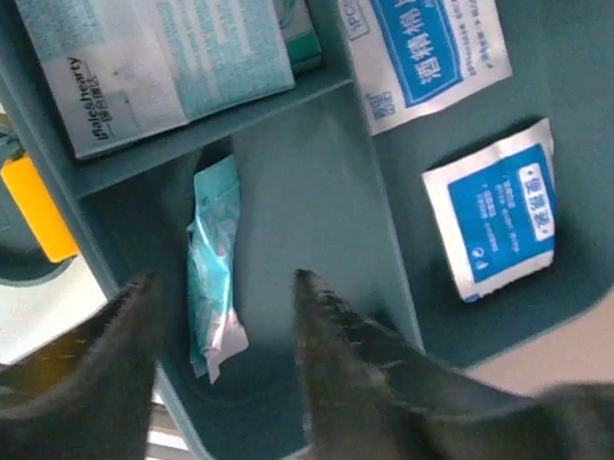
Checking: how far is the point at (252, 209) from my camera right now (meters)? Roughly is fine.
0.16 meters

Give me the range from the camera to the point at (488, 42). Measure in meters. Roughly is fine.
0.18 meters

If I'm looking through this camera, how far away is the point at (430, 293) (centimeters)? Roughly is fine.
21 centimeters

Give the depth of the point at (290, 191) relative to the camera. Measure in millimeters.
161 millimeters

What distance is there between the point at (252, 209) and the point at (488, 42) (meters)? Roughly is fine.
0.09 meters

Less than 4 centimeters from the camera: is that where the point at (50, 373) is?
No

